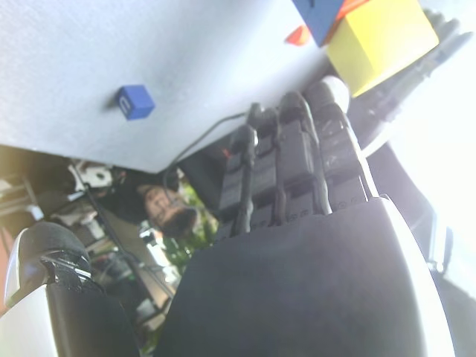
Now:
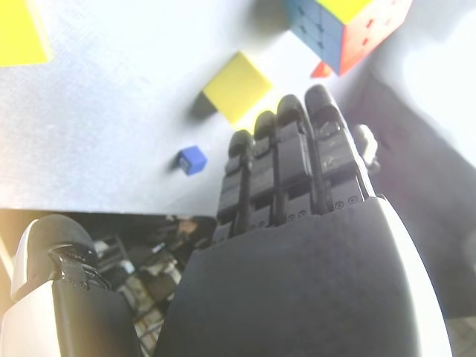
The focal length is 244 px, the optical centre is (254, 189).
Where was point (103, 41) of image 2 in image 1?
out of view
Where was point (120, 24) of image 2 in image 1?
out of view
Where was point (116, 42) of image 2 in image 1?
out of view
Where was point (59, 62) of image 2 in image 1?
out of view
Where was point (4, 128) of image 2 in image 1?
out of view
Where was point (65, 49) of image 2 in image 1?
out of view
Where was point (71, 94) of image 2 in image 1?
out of view
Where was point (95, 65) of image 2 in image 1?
out of view
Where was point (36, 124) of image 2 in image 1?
out of view
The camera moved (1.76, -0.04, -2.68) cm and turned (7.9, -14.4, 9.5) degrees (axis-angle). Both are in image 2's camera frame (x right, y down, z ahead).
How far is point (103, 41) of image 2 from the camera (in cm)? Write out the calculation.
In image 1: out of view, so can't triangulate
Depth by eye ≈ 19.1 cm
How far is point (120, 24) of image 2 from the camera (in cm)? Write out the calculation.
In image 1: out of view, so can't triangulate
Depth by eye ≈ 19.0 cm
